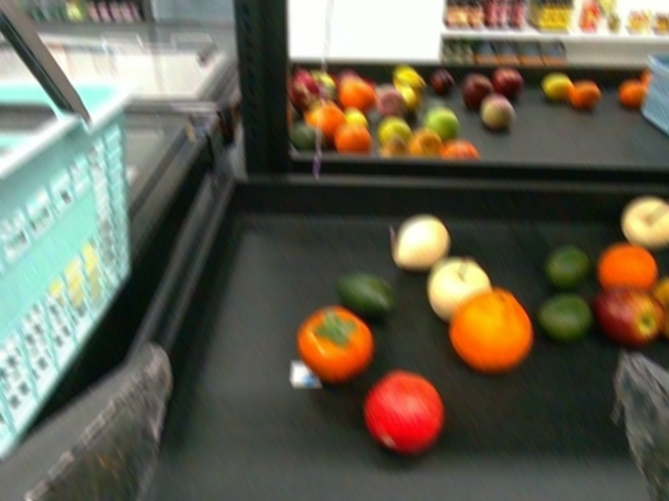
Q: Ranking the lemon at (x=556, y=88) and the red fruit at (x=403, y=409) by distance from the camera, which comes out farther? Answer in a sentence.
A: The lemon is further away.
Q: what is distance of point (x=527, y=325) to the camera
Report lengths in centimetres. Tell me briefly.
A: Roughly 68.0 cm.
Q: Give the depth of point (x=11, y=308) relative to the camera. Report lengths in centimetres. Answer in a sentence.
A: It's about 35.7 cm away.
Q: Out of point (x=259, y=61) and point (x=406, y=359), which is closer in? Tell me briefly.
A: Point (x=406, y=359), it seems.
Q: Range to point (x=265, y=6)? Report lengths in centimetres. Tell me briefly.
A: 88.3 cm or so.
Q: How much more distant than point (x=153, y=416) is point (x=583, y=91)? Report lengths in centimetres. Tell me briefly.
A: 152.2 cm, approximately.
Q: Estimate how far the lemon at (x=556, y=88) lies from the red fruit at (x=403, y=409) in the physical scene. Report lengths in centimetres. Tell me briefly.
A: Around 141.0 cm.
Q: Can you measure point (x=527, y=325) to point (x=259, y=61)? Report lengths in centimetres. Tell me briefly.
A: Just about 58.8 cm.
